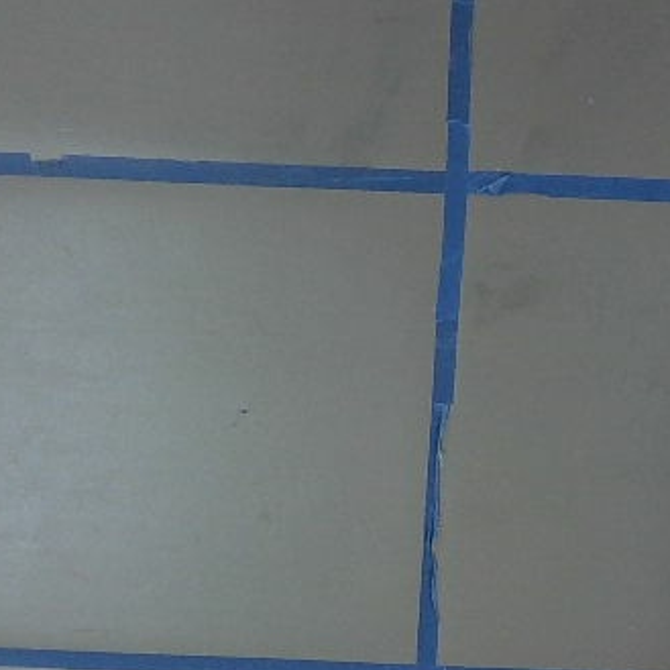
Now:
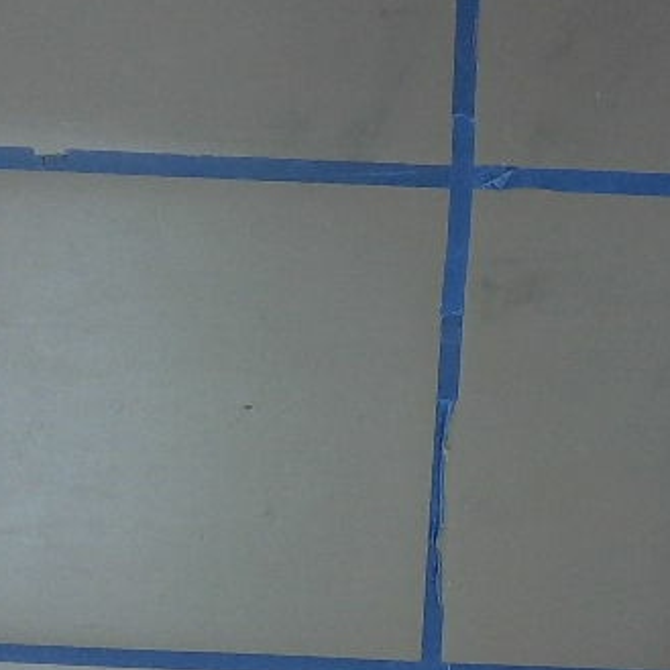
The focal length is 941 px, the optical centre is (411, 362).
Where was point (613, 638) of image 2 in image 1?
[609, 641]
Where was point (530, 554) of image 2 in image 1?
[525, 558]
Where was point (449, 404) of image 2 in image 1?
[444, 408]
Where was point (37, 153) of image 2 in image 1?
[34, 159]
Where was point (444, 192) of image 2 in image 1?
[439, 197]
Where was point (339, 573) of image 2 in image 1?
[335, 576]
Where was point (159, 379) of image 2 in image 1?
[156, 384]
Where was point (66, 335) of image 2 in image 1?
[63, 339]
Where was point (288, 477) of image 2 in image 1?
[284, 481]
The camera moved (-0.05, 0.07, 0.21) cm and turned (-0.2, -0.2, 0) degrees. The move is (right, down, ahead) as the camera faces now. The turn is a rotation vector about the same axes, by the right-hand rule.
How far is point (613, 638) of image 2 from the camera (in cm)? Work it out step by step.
In image 1: (609, 641)
Lens distortion: small
With the camera's turn undone = (609, 641) rotated by (0.2, 0.2, 0) degrees = (612, 638)
Parallax in x = 612 - 613 = -1 px, too small to triangulate
Depth ≈ 46.7 cm
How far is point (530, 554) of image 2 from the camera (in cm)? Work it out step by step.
In image 1: (525, 558)
Lens distortion: small
With the camera's turn undone = (525, 558) rotated by (0.2, 0.2, 0) degrees = (528, 555)
Parallax in x = 528 - 530 = -2 px, too small to triangulate
Depth ≈ 45.8 cm
